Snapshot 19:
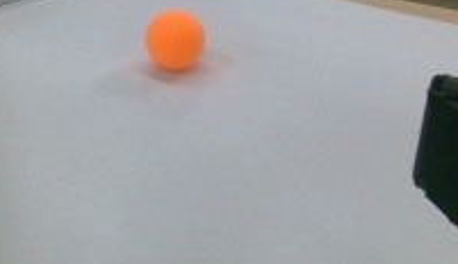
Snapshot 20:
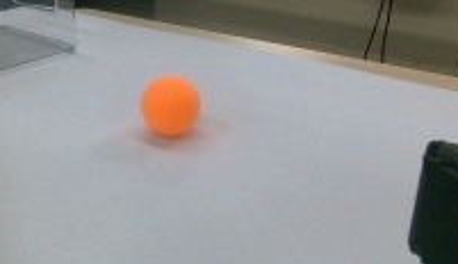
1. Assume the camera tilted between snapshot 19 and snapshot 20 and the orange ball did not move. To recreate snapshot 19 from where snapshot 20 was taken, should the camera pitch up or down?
down
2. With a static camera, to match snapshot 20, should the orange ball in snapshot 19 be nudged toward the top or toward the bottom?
toward the bottom
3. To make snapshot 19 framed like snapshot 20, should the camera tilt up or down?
up
